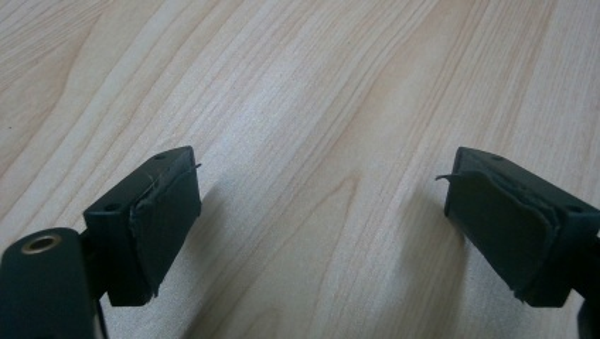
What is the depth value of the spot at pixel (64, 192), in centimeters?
10.3 cm
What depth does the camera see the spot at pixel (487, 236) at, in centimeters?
7.6 cm
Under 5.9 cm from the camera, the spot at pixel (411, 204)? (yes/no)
No
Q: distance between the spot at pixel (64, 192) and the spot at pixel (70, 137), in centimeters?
2.2 cm
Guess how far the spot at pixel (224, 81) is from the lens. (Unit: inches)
4.8 in
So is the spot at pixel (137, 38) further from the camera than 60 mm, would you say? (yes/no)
Yes
